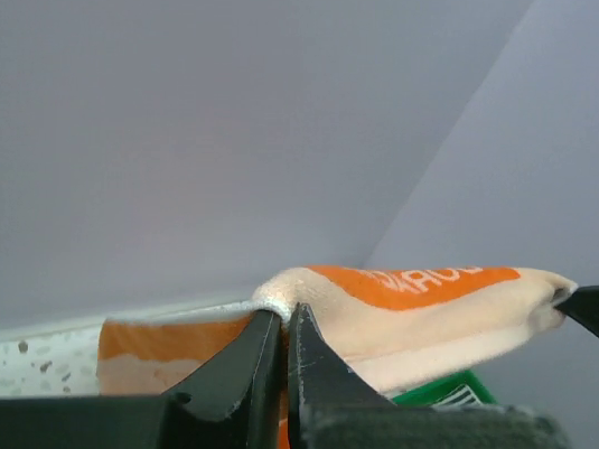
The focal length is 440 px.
(1) Need depth of the spot at pixel <481, 202> from the camera.
Solution: The camera is 88.2 centimetres from the spot at pixel <481, 202>.
(2) Depth reading at the spot at pixel <445, 68>?
Solution: 78.8 centimetres or so.
(3) How far back from the lens is the spot at pixel <309, 298>?
Solution: Roughly 15.4 centimetres.
(4) I need to know which of the spot at pixel <205, 401> and the spot at pixel <160, 136> is farther from the camera.
Solution: the spot at pixel <160, 136>
(5) What's the spatial distance between the spot at pixel <205, 401> and the spot at pixel <481, 202>?
Solution: Roughly 90.4 centimetres in a straight line.
